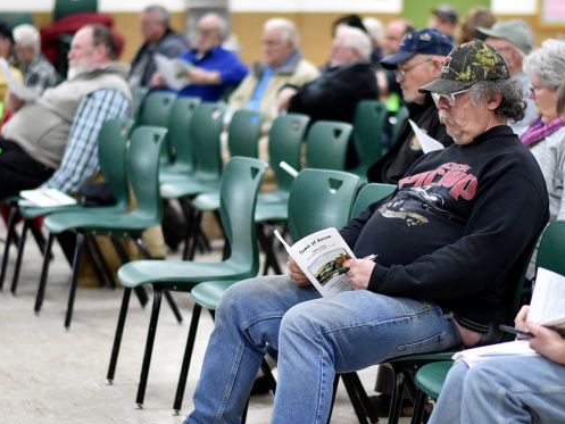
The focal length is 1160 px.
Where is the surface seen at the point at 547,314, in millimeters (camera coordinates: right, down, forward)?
(527, 204, 2293)

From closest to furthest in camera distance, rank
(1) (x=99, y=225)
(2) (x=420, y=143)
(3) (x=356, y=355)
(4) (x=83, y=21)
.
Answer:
1. (3) (x=356, y=355)
2. (2) (x=420, y=143)
3. (1) (x=99, y=225)
4. (4) (x=83, y=21)

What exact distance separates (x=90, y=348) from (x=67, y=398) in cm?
70

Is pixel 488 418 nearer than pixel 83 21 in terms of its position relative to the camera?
Yes

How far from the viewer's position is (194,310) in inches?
146

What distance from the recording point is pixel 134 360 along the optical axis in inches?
174

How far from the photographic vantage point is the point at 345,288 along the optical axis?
9.84 feet

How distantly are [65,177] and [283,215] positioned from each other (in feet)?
3.71

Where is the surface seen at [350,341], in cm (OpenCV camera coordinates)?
(16, 31, 275)

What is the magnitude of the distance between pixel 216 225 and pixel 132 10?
618 centimetres

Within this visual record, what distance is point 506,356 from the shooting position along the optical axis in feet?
7.53

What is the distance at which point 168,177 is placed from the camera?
20.6 feet

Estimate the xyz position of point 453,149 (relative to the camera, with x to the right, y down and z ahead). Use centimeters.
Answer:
(45, -16, 304)

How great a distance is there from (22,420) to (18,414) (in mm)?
66

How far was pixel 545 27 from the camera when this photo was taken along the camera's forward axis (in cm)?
1342

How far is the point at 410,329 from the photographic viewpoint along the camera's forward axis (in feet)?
9.24

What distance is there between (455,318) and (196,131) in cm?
351

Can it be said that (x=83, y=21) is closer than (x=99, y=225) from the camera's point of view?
No

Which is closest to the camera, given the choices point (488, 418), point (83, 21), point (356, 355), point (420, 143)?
point (488, 418)

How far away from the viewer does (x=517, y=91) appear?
295 centimetres

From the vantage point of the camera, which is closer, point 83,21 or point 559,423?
point 559,423

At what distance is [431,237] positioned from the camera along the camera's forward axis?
9.59ft

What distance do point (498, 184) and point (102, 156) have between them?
2.88 metres
